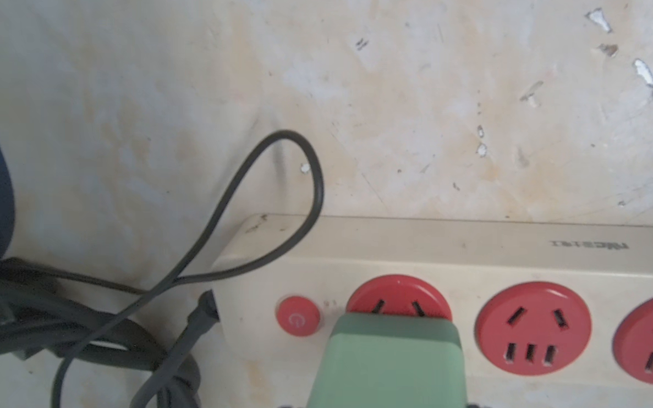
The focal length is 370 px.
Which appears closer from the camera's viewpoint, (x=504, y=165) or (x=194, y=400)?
(x=504, y=165)

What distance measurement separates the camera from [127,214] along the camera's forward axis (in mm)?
155

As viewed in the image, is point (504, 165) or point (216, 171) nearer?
point (504, 165)

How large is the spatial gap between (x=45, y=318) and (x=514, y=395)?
0.661 ft

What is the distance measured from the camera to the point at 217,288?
12.9cm

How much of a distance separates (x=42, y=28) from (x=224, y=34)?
0.06m

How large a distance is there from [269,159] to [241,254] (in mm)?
32

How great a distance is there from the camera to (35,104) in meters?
0.14

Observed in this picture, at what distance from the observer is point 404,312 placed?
11.6 centimetres

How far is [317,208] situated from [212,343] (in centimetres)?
9.0

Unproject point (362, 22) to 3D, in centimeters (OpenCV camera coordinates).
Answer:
(1.1, -5.0, 11.0)

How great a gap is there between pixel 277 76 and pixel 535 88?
0.266 ft

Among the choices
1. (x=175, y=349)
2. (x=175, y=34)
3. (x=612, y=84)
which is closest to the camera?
(x=612, y=84)

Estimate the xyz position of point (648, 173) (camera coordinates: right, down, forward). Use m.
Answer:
(0.107, -0.010, 0.110)

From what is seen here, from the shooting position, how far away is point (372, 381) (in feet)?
0.29

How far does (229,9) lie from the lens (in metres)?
0.12

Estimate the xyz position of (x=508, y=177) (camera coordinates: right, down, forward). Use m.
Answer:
(0.063, -0.008, 0.120)

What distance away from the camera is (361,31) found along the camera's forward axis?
0.11m

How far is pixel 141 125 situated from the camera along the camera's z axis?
13.8cm

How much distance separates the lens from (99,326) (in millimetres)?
164

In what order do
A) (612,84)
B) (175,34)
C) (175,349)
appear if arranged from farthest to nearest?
1. (175,349)
2. (175,34)
3. (612,84)

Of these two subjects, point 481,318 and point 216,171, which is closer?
point 481,318

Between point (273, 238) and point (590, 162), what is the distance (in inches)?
4.30
